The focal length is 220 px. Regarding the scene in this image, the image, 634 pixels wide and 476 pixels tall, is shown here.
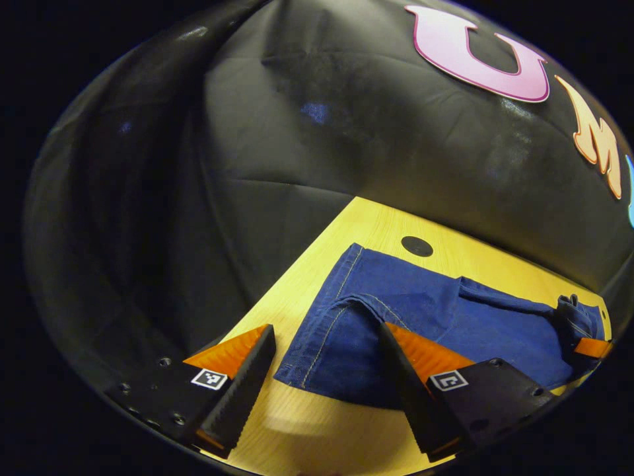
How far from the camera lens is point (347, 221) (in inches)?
13.37

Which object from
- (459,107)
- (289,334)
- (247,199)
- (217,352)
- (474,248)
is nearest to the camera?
(217,352)

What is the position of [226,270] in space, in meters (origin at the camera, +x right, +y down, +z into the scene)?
(-0.276, 0.109, 0.597)

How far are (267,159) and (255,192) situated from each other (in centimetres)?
9.4

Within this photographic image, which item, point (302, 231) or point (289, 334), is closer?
point (289, 334)

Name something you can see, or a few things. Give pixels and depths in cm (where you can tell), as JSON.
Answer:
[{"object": "jeans", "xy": [372, 311], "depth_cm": 15.3}, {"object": "table", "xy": [306, 423]}]

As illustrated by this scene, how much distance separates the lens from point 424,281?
0.215m

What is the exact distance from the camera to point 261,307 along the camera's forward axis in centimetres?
16.7

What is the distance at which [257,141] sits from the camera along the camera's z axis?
0.405 meters

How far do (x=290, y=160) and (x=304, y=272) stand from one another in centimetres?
30.7

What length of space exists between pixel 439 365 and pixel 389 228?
290 millimetres

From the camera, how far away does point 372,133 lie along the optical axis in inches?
13.30

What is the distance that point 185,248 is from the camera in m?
0.467

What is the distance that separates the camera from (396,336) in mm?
116

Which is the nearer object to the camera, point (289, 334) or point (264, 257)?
point (289, 334)

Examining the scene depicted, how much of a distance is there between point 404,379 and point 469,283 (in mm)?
174

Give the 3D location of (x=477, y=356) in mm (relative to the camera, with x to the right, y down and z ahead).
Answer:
(146, 125, 123)

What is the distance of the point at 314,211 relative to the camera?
1.545 feet
